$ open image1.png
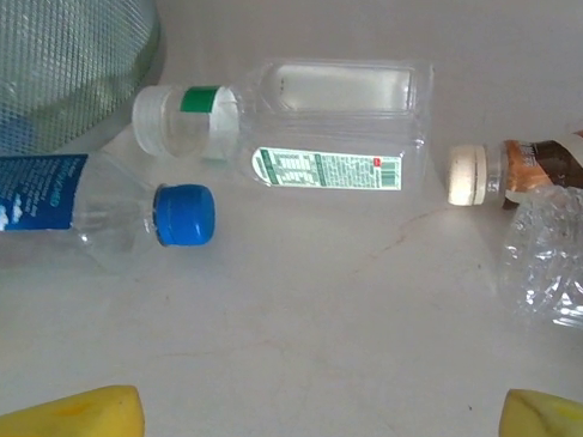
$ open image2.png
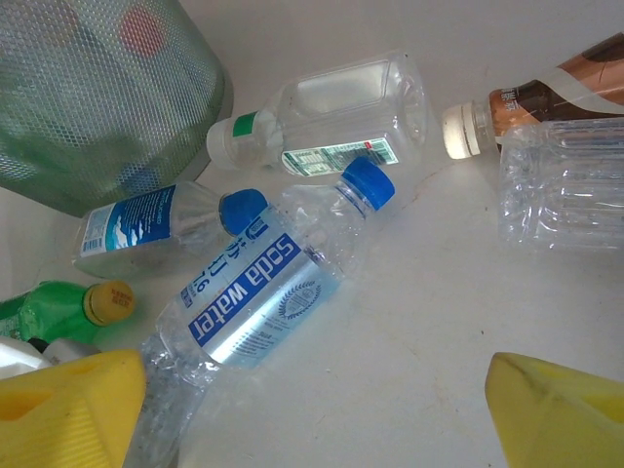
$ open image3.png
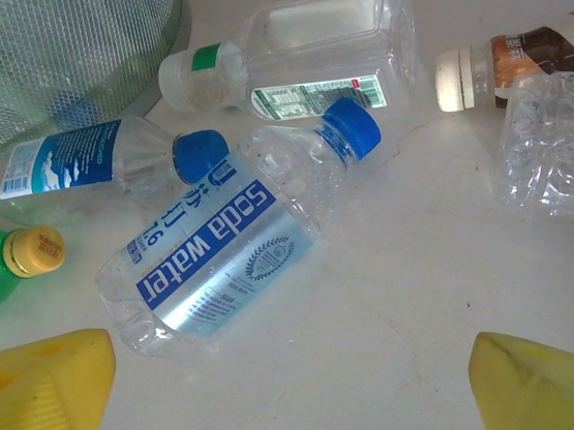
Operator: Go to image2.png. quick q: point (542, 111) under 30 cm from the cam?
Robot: yes
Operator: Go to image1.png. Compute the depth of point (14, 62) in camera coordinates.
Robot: 23.4 cm
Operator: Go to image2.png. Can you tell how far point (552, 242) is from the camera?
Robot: 17.3 cm
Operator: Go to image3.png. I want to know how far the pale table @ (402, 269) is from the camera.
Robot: 21.1 cm
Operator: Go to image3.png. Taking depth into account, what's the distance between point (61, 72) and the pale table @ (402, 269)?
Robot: 23.7 cm
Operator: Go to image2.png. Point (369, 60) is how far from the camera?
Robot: 23.9 cm
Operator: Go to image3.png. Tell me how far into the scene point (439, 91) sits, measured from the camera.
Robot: 21.7 cm
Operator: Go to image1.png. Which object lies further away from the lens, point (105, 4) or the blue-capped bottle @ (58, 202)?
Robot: point (105, 4)
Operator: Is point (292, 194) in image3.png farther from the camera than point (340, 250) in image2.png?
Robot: no
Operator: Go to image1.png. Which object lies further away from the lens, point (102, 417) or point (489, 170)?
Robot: point (489, 170)
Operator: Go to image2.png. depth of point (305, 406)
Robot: 22.6 cm
